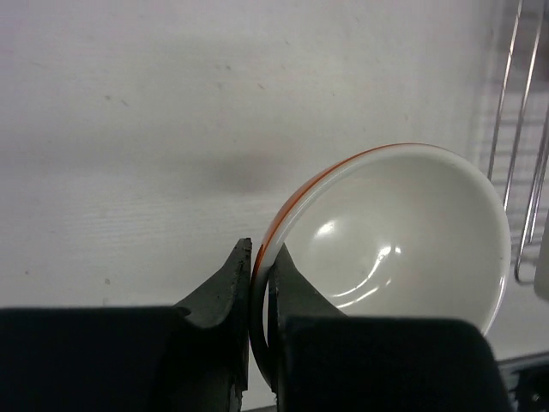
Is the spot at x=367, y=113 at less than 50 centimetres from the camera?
yes
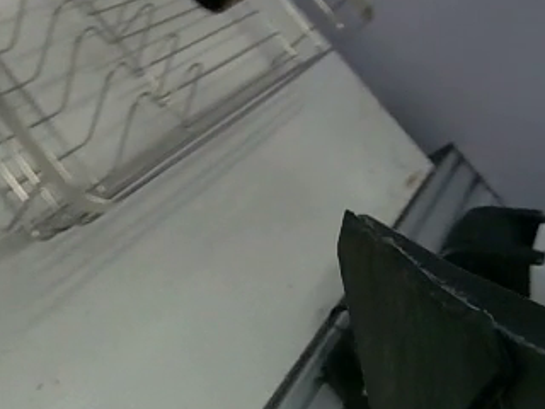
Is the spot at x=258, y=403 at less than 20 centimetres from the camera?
no
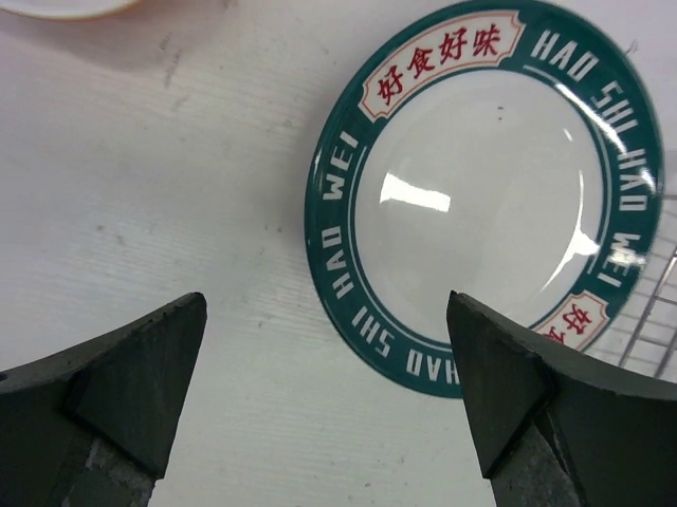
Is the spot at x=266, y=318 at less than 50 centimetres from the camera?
yes
